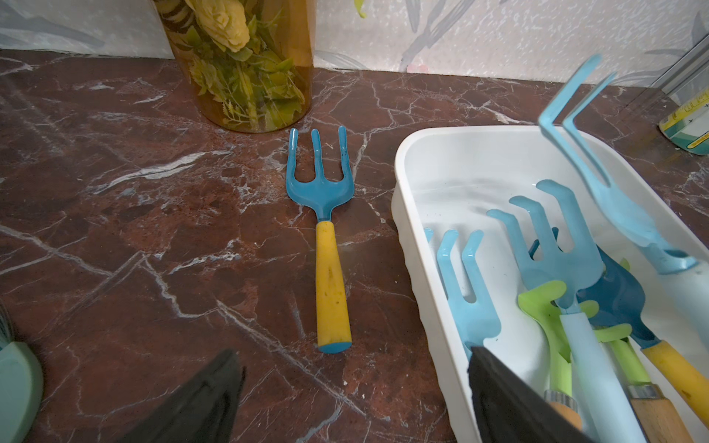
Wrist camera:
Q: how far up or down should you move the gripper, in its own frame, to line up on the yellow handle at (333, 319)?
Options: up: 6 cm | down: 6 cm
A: down: 6 cm
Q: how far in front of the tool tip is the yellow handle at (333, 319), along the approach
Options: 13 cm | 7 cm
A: 7 cm
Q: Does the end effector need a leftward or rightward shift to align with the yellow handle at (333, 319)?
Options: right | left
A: left
